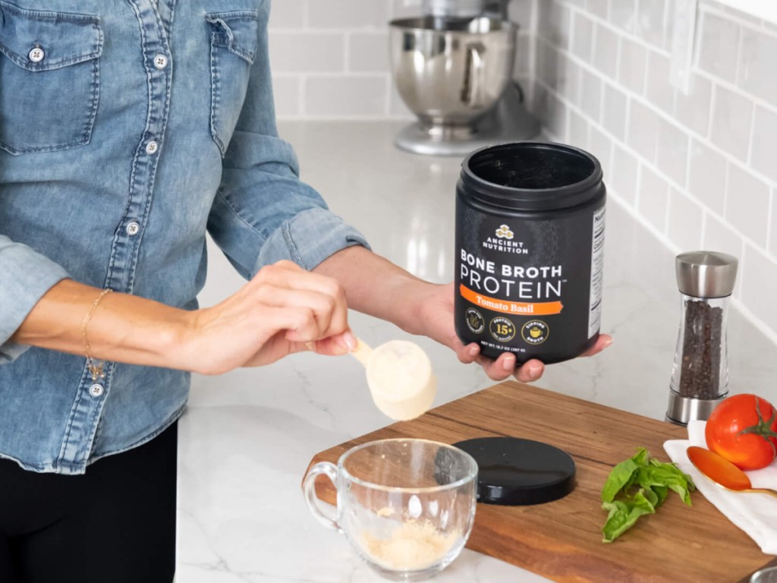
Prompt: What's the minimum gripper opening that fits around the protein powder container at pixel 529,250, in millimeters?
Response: approx. 111 millimeters

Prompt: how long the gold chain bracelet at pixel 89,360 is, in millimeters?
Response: approx. 78 millimeters

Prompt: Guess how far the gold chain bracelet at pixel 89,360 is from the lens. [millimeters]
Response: approx. 1425 millimeters

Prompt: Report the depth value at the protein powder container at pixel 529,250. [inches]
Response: approx. 49.8 inches

